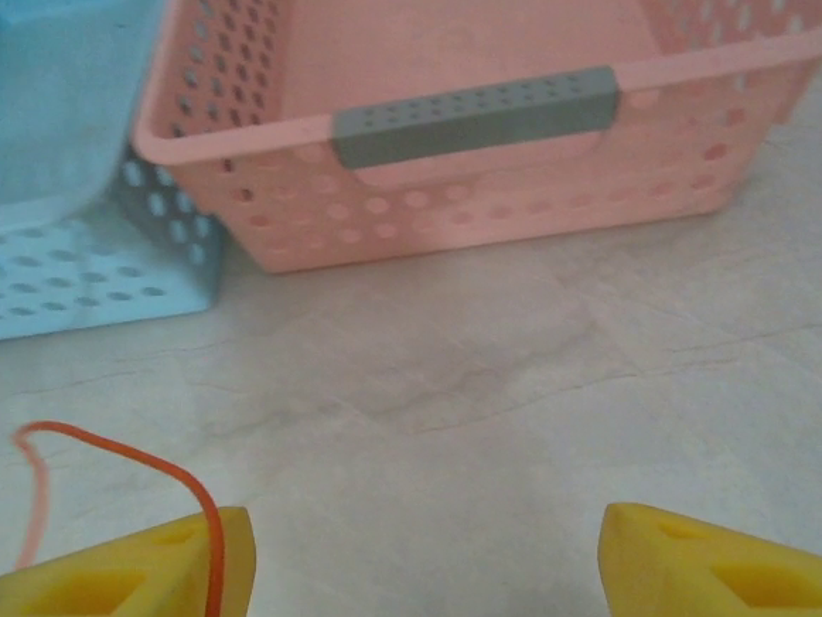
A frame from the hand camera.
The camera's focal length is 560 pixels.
Horizontal move in the image needed to bring the blue basket at 88,238 to the pink basket at 352,120: right.
Gripper direction (vertical, image) to get closer to the blue basket at 88,238: up.
Gripper direction (vertical, image) to get closer to the pink basket at 352,120: up.
